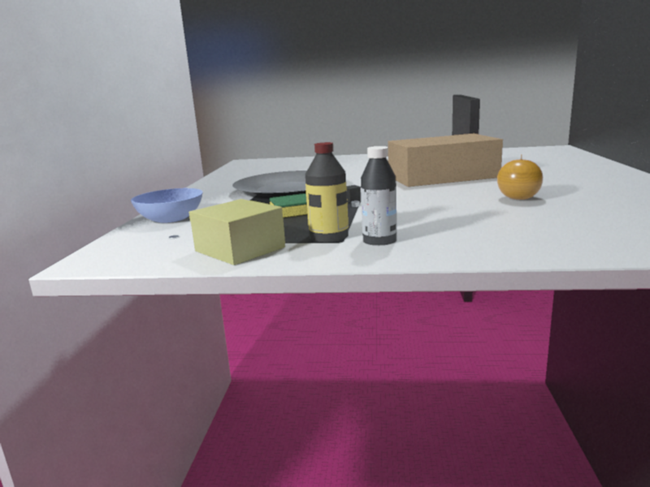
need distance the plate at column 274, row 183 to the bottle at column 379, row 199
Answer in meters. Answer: 0.560 metres
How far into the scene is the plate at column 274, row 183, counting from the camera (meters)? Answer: 1.248 metres
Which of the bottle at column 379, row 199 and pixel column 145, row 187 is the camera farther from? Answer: pixel column 145, row 187
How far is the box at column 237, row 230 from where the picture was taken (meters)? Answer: 0.704 metres
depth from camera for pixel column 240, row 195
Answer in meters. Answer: 1.165 metres
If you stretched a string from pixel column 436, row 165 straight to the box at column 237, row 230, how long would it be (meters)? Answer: 0.603 metres
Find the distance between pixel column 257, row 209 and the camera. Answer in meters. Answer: 0.751 metres
